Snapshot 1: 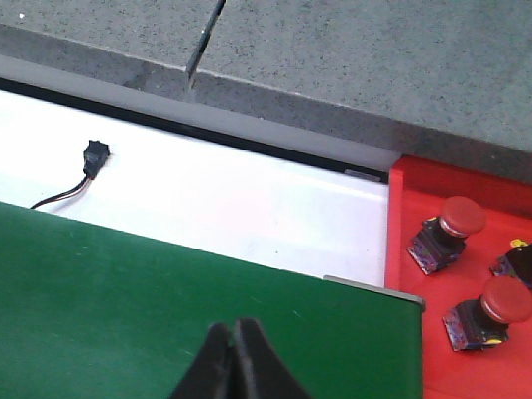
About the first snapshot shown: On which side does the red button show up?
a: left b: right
b
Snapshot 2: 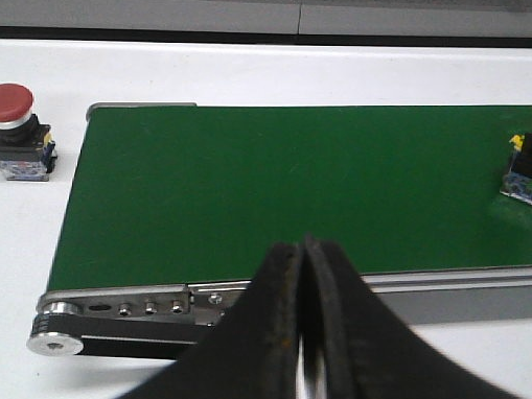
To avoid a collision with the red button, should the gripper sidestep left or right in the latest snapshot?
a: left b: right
b
